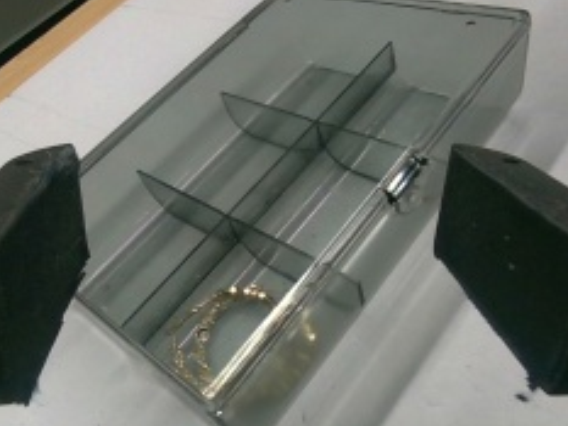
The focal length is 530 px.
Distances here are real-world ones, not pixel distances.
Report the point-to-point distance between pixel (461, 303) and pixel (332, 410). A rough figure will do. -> 6 centimeters.
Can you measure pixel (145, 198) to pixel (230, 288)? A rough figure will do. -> 7 centimeters.
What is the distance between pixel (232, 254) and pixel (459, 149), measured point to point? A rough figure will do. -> 13 centimeters.
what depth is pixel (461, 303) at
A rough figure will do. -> 19 centimeters.
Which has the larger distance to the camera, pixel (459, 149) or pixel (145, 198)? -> Pixel (145, 198).
